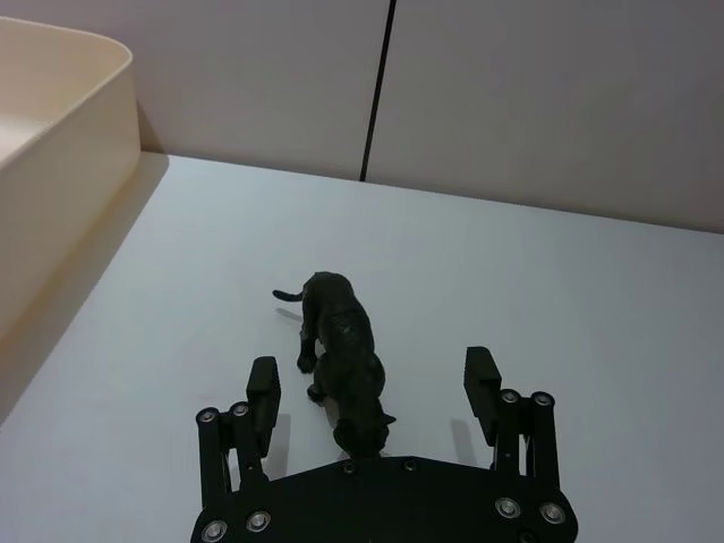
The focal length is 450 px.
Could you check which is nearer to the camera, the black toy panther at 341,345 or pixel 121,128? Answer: Going with the black toy panther at 341,345.
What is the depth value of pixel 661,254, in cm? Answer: Maybe 36.0 cm.
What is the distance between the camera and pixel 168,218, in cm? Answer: Roughly 29.6 cm from the viewpoint.
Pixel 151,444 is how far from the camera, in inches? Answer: Its depth is about 7.5 in.
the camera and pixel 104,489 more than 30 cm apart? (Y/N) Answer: N
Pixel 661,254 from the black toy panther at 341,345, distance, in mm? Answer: Somewhere around 315 mm.
